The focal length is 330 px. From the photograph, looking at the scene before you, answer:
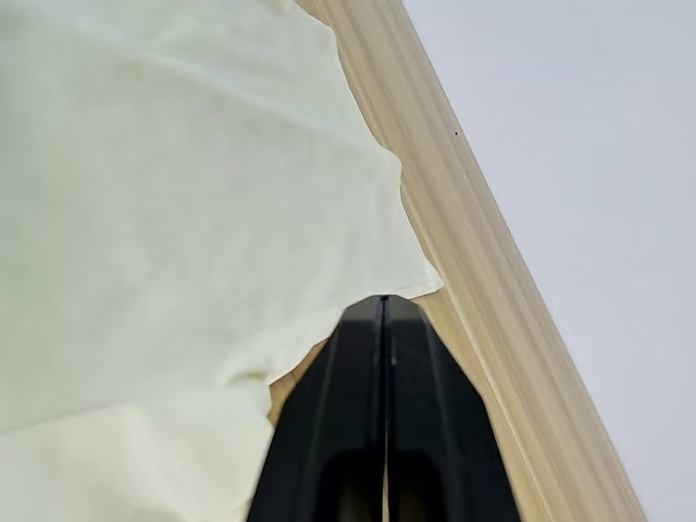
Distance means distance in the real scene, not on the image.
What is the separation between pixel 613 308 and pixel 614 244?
0.091 m

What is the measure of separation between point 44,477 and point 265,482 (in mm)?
90

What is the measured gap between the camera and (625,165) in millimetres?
440

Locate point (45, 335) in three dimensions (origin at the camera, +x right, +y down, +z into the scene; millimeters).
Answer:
(-100, 18, 106)

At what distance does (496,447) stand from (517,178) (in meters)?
0.521

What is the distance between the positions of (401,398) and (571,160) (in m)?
0.535

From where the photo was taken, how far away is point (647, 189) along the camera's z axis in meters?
0.434

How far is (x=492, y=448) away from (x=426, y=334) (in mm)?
24

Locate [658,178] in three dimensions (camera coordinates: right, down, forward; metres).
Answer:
(0.399, -0.132, 0.429)

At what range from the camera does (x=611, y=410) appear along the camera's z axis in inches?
19.42

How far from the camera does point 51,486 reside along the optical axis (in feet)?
0.308

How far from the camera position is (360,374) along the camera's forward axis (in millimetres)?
64

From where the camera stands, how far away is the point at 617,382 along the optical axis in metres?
0.483

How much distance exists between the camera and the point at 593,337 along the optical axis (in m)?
0.486

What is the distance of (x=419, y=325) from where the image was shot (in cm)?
7.4

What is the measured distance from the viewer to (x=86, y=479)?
0.101 meters

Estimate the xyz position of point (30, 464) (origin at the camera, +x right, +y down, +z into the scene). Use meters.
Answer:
(-0.093, 0.053, 0.092)
